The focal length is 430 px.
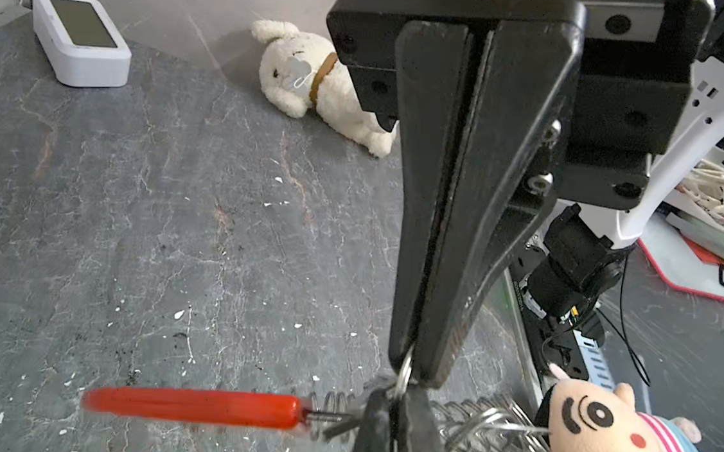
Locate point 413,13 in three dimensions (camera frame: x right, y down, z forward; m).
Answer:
(0.013, -0.050, 0.102)

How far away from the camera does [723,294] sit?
756 mm

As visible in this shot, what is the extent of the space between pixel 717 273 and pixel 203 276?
0.921 meters

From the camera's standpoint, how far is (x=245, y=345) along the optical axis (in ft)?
1.345

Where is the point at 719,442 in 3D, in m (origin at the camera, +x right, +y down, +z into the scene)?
(0.439, 0.246, 0.524)

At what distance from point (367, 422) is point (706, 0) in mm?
110

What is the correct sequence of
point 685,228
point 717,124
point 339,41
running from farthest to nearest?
point 685,228 → point 717,124 → point 339,41

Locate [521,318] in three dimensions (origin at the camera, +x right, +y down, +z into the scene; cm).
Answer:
(20.6, 10.7, 54.8)

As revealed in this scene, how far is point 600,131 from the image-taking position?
11.7 cm

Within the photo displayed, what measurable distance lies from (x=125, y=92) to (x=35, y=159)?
0.154 meters

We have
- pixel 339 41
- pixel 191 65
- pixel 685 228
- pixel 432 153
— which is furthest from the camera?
pixel 685 228

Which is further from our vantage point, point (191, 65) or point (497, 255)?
point (191, 65)

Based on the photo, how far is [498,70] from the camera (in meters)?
0.091

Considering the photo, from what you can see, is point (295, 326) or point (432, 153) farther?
point (295, 326)

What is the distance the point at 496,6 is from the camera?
9.5 cm

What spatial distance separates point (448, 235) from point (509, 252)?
3.8 cm

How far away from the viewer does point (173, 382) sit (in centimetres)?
37.2

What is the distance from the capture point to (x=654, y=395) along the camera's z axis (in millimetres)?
538

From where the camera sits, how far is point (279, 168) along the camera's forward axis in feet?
1.905

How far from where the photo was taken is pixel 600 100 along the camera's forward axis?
10.9 centimetres

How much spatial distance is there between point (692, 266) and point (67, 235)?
0.970m

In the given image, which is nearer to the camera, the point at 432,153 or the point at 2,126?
the point at 432,153

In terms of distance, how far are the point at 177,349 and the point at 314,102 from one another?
39.3 centimetres
